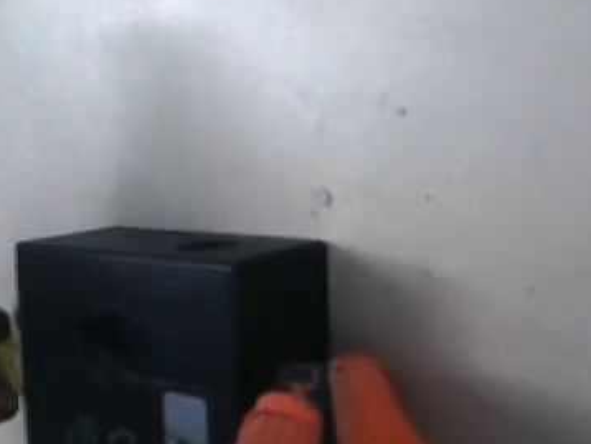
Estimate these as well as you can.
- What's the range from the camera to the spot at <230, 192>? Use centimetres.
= 14.6
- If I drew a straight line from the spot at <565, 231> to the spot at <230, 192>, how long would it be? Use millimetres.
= 61
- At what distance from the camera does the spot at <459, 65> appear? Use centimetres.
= 11.5
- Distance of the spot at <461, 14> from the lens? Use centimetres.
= 11.4
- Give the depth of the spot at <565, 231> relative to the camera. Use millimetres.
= 108
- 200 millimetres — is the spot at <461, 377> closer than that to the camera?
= Yes
